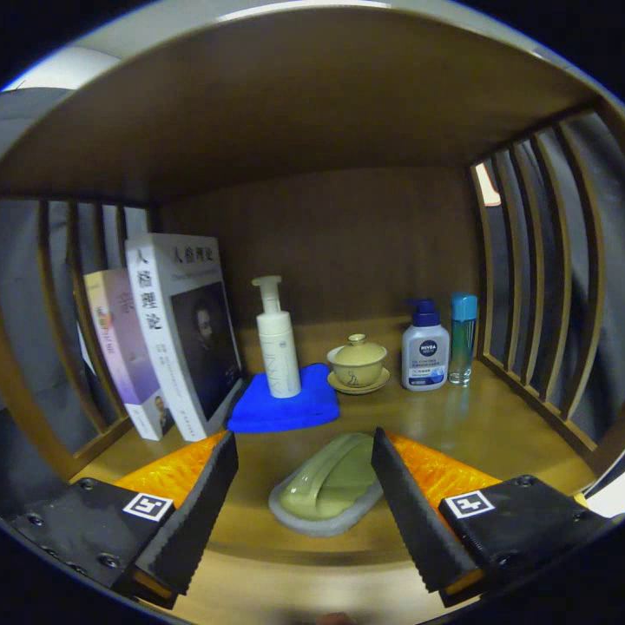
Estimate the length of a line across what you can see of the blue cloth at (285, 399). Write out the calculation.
True size ≈ 13.2 cm
Endpoints: (233, 410), (335, 390)
Size in pixels = √((335 - 233)² + (410 - 390)²) = 104 px
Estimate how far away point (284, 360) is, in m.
0.361
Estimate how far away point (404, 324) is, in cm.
42.5
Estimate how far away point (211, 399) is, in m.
0.327
